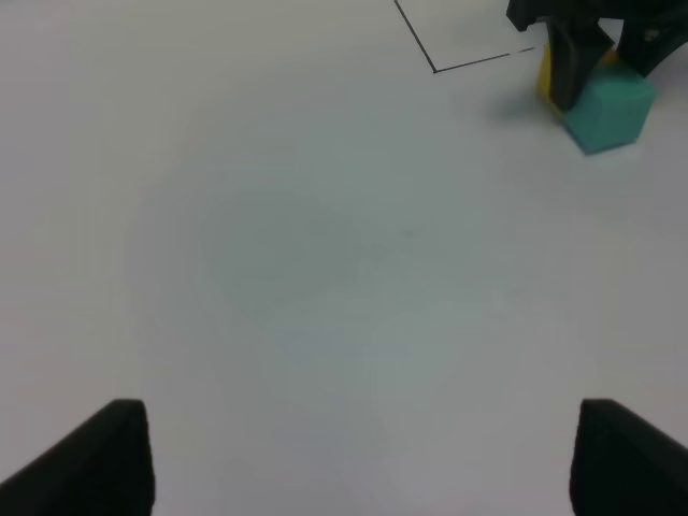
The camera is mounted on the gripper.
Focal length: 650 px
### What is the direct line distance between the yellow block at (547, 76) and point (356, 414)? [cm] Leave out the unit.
23.8

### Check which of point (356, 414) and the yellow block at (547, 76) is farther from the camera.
yellow block at (547, 76)

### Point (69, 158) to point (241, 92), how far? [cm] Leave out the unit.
11.5

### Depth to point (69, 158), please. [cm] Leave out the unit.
40.3

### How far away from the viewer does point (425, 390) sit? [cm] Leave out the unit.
28.5

